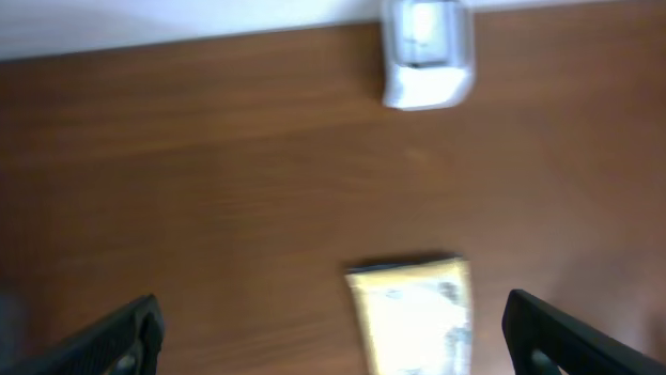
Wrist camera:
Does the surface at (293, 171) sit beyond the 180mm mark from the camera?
Yep.
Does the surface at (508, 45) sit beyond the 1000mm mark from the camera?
Nope.
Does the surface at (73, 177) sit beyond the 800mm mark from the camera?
Nope.
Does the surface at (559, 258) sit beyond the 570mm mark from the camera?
Nope.
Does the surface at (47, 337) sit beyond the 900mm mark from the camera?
Nope.
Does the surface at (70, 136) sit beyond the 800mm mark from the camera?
Nope.
